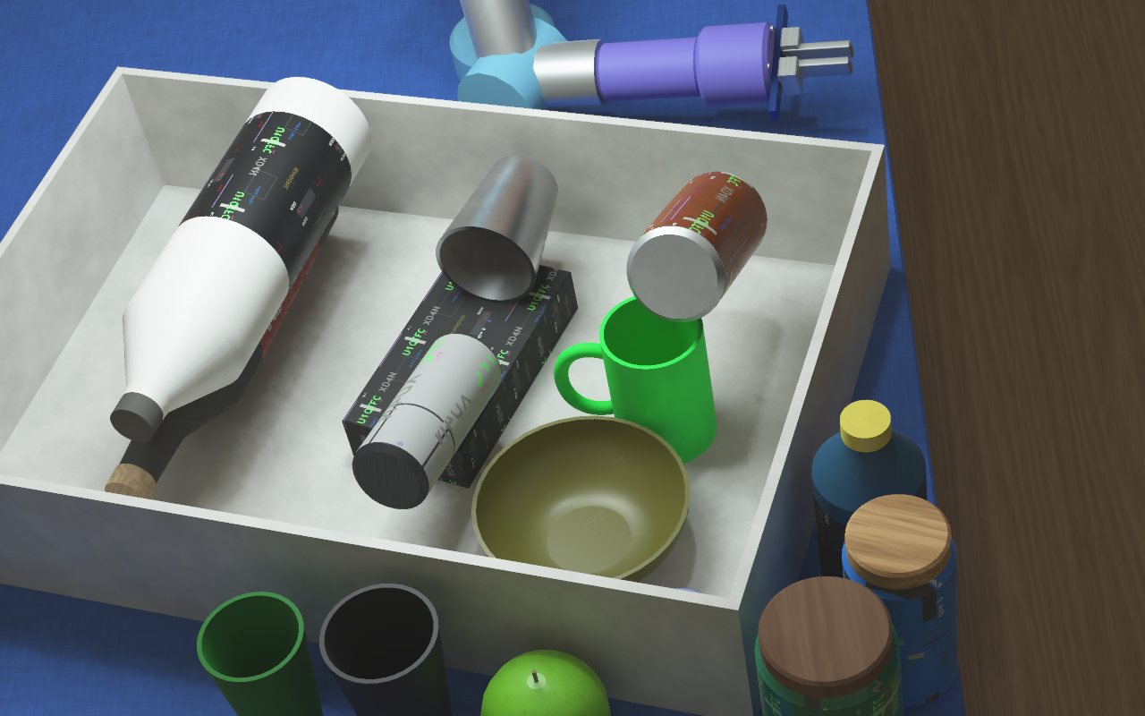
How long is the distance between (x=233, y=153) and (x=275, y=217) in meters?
0.072

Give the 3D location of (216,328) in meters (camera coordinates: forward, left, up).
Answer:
(1.414, 0.234, 0.020)

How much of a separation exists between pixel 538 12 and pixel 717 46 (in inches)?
8.81

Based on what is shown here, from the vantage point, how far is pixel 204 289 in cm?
142.0

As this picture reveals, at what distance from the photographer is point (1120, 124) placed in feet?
9.340

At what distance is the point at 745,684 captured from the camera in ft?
4.246

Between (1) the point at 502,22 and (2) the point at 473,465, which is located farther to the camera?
(1) the point at 502,22

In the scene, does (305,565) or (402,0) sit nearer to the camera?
(305,565)

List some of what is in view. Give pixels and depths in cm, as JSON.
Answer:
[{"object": "cup", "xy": [507, 214], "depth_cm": 150.6}, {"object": "bowl", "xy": [584, 498], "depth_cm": 145.6}]

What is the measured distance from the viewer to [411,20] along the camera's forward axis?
1851 millimetres

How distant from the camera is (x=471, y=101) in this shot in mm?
1670

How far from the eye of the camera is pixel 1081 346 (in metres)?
2.596

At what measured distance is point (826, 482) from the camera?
1.302 metres

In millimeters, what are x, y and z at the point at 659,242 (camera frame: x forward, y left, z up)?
(1378, -56, 74)

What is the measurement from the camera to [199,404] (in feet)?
4.952

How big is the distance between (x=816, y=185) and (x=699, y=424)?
200 millimetres

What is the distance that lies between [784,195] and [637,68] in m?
0.171

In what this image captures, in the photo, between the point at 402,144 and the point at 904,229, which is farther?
the point at 904,229
